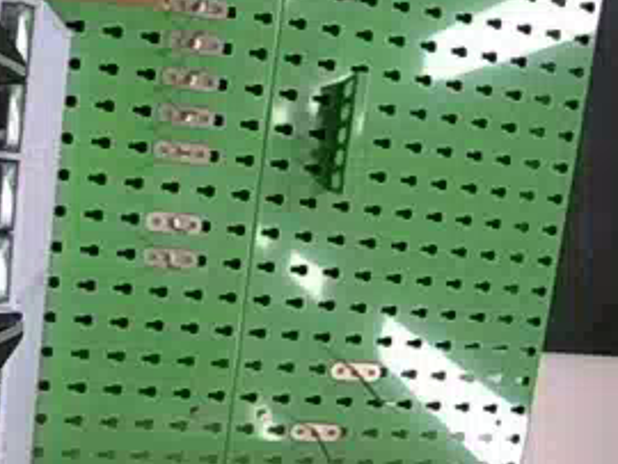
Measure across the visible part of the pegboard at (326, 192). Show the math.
Real span ~ 78.3 cm
Opposite edges: (60, 179), (563, 205)
Span in pixels = sqrt((563 - 60)**2 + (205 - 179)**2) = 504 px
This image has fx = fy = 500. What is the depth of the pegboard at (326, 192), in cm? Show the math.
Distance from the camera = focal length * real span / span in pixels = 500 * 78.3 / 504 = 77.7 cm
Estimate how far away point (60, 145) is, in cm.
68.6
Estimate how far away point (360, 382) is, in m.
0.778
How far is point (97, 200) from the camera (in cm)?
70.1
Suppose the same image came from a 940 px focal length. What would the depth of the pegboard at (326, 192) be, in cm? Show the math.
Distance from the camera = focal length * real span / span in pixels = 940 * 78.3 / 504 = 146.0 cm
